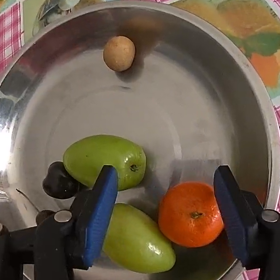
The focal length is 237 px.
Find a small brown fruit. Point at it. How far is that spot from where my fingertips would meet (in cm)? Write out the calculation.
Where the fingertips would meet: pixel (166, 175), depth ~ 12.9 cm
Small brown fruit: pixel (118, 52), depth ~ 16.7 cm
Ahead = object depth - fingertip depth = 16.7 - 12.9 = 3.8 cm
Right of the fingertips ~ -3.4 cm
Down from the fingertips ~ -7.8 cm
Distance = sqrt(ahead**2 + right**2 + down**2) = sqrt(3.8**2 + (-3.4)**2 + (-7.8)**2) = 9.3 cm
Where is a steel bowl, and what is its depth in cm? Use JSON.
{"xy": [165, 99], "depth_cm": 17.1}
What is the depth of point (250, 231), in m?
0.068
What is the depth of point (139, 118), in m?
0.172
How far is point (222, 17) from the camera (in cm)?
18.3
